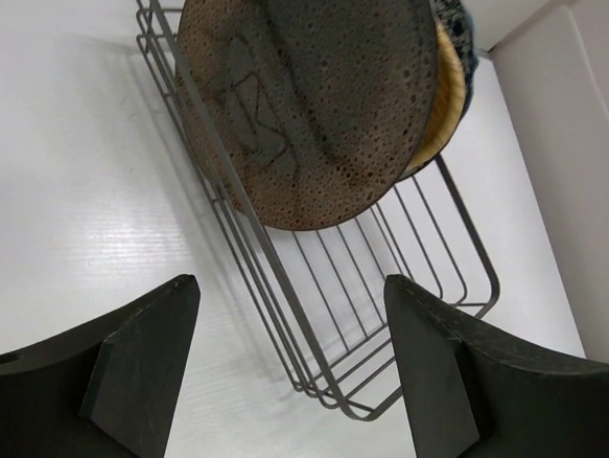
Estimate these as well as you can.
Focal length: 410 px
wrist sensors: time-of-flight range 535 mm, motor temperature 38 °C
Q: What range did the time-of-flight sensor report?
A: 535 mm
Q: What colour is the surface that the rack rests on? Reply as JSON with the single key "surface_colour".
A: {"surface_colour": "white"}
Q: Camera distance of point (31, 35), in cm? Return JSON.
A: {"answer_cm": 34.8}
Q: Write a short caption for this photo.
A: Speckled dishes in a wire rack
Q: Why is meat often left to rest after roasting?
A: Resting helps the meat hold on to its juices when it is carved.
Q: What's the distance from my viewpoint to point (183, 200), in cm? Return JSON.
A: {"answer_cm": 38.1}
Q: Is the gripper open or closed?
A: Open
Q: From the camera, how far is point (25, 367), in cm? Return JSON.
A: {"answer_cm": 6.6}
